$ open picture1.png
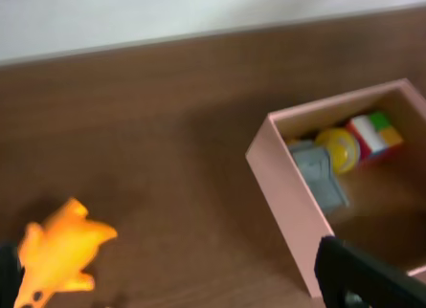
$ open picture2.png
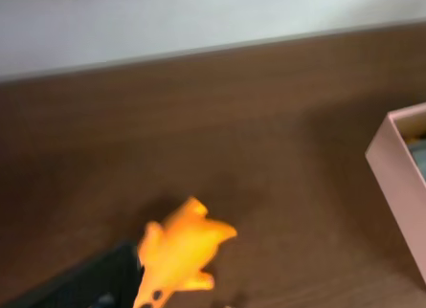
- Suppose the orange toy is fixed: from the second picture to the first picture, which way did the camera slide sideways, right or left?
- Right
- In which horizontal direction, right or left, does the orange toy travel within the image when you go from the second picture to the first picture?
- Left
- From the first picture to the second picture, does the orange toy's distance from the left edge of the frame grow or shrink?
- Grow
